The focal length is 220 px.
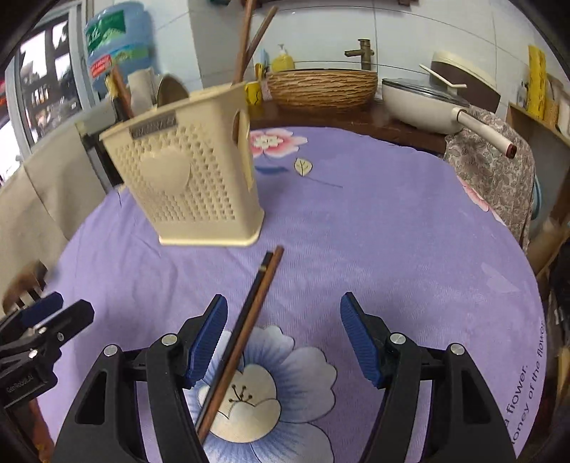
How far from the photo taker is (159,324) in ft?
0.557

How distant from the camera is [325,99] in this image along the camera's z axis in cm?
52.4

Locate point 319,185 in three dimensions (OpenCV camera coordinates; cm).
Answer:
(4.7, -7.6, 29.3)

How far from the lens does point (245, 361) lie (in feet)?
0.477

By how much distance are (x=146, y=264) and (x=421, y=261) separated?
300 mm

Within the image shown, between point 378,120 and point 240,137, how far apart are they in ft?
1.751

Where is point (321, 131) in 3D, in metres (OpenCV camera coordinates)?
(0.082, -0.244, 0.445)

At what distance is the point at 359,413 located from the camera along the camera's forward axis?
10.7 cm

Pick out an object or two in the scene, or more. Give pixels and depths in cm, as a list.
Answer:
- white lidded pan [424, 100]: 37.3 cm
- cream perforated utensil holder [185, 185]: 17.6 cm
- woven basin [321, 86]: 48.9 cm

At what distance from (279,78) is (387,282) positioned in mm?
629

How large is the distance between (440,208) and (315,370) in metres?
0.235

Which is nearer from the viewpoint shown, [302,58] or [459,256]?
[459,256]

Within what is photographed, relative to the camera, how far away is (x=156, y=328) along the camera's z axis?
0.166 meters

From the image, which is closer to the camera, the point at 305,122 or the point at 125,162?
the point at 125,162

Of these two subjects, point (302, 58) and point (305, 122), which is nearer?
point (305, 122)

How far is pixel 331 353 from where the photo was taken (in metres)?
0.143

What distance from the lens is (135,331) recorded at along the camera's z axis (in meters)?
0.163

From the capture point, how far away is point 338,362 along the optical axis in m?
0.137
